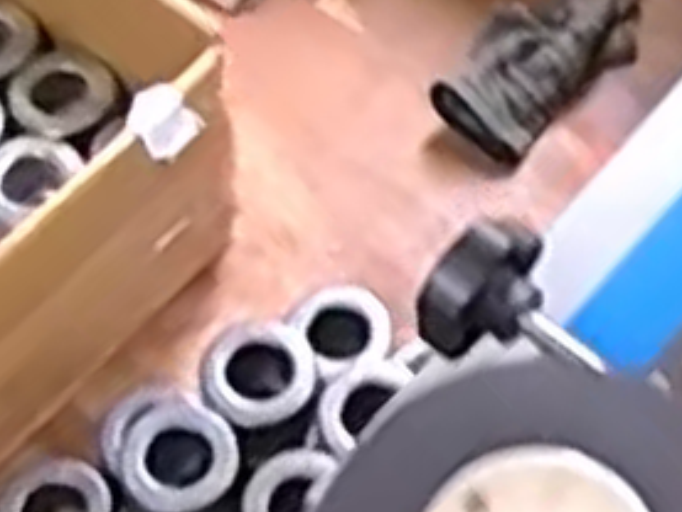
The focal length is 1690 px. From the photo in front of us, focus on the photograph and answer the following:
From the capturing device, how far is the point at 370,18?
1.082m

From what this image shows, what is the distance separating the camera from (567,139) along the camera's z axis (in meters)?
1.050

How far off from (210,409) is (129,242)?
9.7cm

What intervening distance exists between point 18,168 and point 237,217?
14.2 centimetres

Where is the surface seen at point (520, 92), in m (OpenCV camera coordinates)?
(0.111, -0.101, 1.039)

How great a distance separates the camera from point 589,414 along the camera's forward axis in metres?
0.496

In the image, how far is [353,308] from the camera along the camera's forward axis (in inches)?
37.02

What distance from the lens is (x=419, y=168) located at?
3.448 feet

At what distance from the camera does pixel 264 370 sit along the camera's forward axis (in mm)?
887

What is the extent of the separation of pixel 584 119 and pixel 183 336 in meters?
0.284

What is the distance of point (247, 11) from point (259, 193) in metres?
0.139

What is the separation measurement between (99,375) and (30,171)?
122 mm

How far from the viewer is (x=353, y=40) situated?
1076mm

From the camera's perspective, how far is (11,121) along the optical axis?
0.965 m

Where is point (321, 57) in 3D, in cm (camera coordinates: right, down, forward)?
(-1.3, -12.6, 107.1)

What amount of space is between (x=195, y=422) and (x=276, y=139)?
0.803ft

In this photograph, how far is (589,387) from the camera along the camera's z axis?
1.639 ft

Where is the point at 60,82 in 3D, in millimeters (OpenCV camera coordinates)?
(-164, -101, 981)
